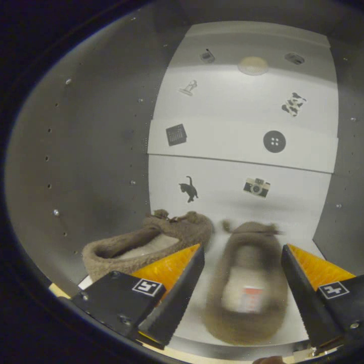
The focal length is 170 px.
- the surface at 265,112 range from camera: 9.2 inches.
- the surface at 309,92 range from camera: 7.6 inches.
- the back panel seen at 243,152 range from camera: 10.1 inches.
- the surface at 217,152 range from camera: 10.8 inches.
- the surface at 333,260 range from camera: 5.7 inches.
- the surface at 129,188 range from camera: 11.2 inches.
